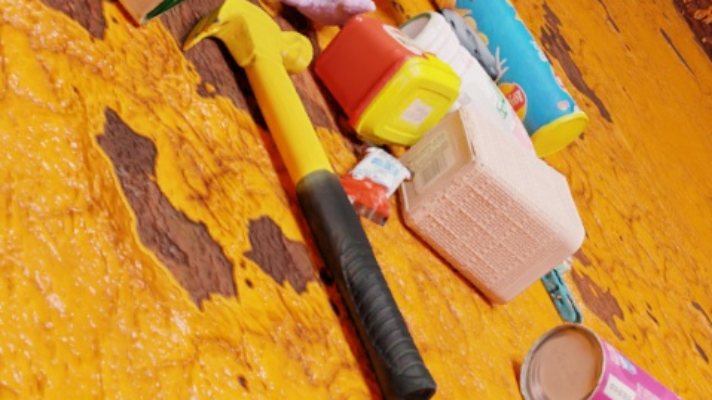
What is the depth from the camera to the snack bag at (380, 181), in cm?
93.7
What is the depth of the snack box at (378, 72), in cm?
102.2
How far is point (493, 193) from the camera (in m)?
0.96
